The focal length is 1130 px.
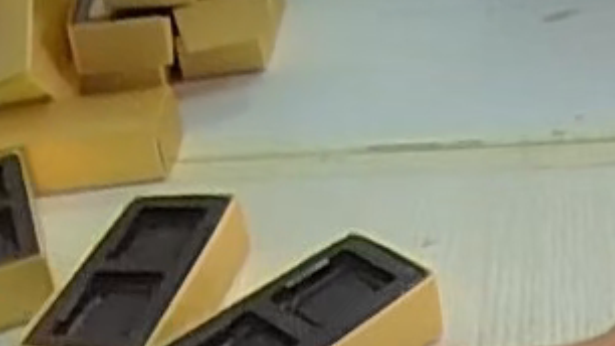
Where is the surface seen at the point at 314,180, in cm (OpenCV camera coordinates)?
(0.4, 0.4, 60.1)

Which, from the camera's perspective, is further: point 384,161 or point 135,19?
point 135,19

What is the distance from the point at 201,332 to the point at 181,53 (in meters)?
0.297

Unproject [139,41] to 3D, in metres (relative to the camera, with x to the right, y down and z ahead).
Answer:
(-0.098, -0.078, 0.680)

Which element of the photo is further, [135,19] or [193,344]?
[135,19]

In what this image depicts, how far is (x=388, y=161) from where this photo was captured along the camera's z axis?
0.597 m

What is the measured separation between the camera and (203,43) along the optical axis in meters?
0.701

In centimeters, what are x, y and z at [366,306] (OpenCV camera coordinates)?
(2.3, 5.2, 44.4)

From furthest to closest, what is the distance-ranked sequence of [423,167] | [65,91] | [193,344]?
[65,91], [423,167], [193,344]

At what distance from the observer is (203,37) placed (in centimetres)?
69.7

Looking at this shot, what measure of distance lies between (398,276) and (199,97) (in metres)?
0.287

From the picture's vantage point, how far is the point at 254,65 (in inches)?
28.50

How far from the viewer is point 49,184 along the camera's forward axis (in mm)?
625

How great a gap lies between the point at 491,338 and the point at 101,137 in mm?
257

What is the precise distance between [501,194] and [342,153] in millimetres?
96

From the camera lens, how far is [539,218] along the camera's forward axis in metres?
0.543

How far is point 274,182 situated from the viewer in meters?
0.609

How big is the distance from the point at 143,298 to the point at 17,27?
24.9cm

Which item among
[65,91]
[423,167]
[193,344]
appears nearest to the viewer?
[193,344]

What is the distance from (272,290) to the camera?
461mm

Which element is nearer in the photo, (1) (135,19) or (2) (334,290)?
(2) (334,290)

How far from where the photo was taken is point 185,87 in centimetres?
71.4
